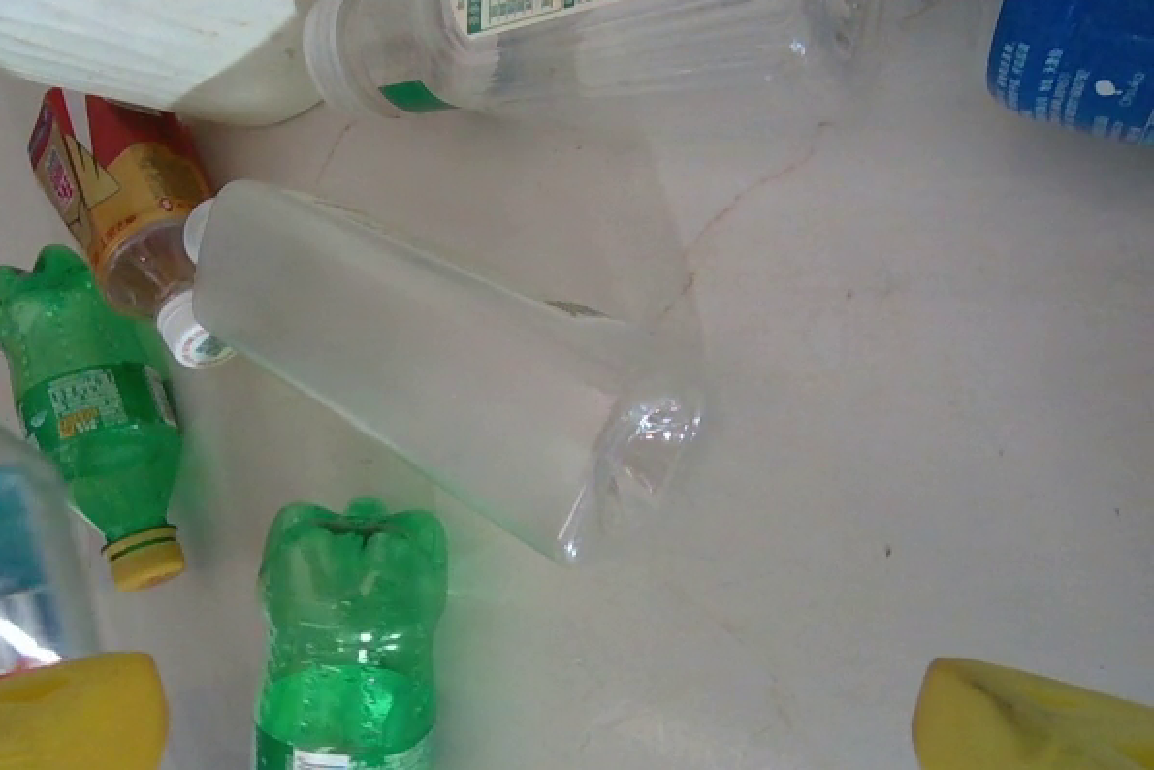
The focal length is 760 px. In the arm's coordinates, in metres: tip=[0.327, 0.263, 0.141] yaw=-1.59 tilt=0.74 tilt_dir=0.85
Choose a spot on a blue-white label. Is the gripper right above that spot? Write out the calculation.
Blue-white label: at (1069, 63)
Where the gripper would land: (816, 543)
Gap right in the image ≈ 0.053 m
Gap up in the image ≈ 0.093 m
Image right, in the arm's axes = (cos(yaw), sin(yaw)) = (cos(-1.59), sin(-1.59)) = (-0.019, -1.000)
Image up, in the arm's axes = (-sin(yaw), cos(yaw)) = (1.000, -0.019)
Move = gap right * image right + gap up * image up = 0.053 * (-0.019, -1.000) + 0.093 * (1.000, -0.019) = (0.092, -0.055) m
Goal = tip + move = (0.327, 0.263) + (0.092, -0.055) = (0.419, 0.208) m
Length of the move = sqrt(0.092^2 + (-0.055)^2) = 0.107 m
Lined up (within 0.02 m)? 0.107 >= 0.02, so no
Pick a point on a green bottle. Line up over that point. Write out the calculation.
Green bottle: at (353, 580)
Where the gripper would land: (816, 543)
Gap right in the image ≈ -0.131 m
Gap up in the image ≈ -0.020 m
Image right, in the arm's axes = (cos(yaw), sin(yaw)) = (cos(-1.59), sin(-1.59)) = (-0.019, -1.000)
Image up, in the arm's axes = (-sin(yaw), cos(yaw)) = (1.000, -0.019)
Move = gap right * image right + gap up * image up = -0.131 * (-0.019, -1.000) + (-0.020) * (1.000, -0.019) = (-0.018, 0.131) m
Goal = tip + move = (0.327, 0.263) + (-0.018, 0.131) = (0.309, 0.394) m
Length of the move = sqrt((-0.018)^2 + 0.131^2) = 0.132 m
Lined up before moving (within 0.02 m)? 0.132 >= 0.02, so no
